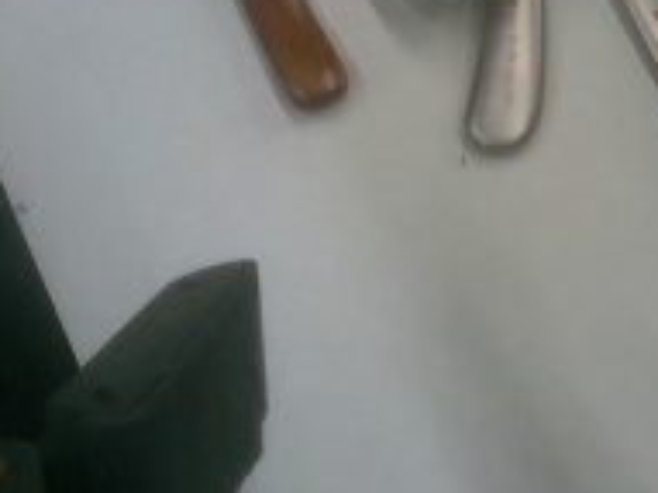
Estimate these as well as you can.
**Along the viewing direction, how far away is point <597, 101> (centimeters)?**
18.2 cm, roughly.

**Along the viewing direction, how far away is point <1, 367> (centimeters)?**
22.2 cm, roughly.

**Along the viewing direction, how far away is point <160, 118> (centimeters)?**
19.5 cm, roughly.

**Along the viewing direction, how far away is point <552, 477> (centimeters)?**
16.1 cm, roughly.

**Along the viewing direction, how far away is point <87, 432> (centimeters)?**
6.9 cm, roughly.

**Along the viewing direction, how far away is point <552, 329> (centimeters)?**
16.9 cm, roughly.

